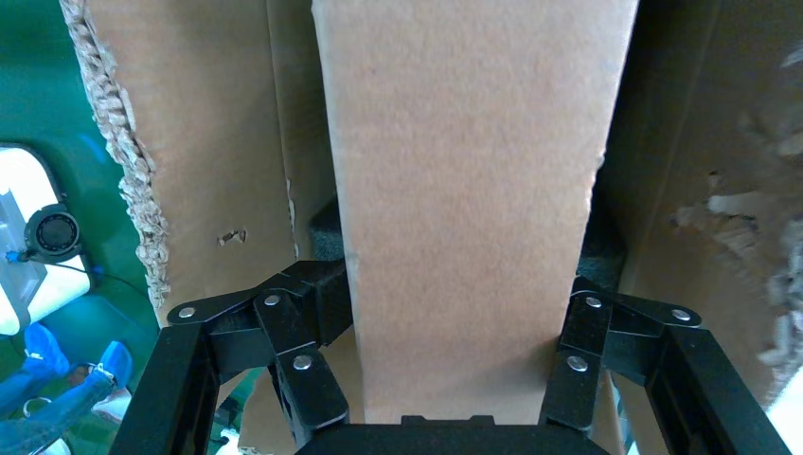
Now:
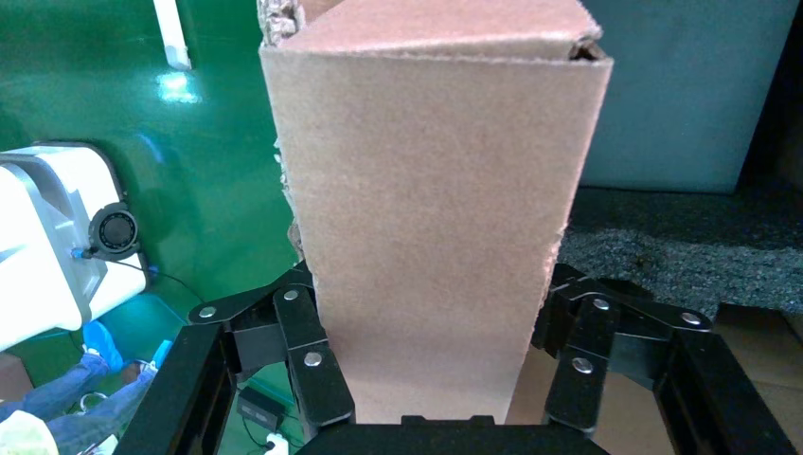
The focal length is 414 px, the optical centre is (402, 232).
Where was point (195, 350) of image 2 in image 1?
on the gripper
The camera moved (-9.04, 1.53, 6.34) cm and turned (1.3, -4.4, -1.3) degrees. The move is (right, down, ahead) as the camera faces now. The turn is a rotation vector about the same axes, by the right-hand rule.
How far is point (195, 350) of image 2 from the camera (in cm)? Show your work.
Match in image 1: it moves with the camera, so can't triangulate
Estimated depth ≈ 9.9 cm
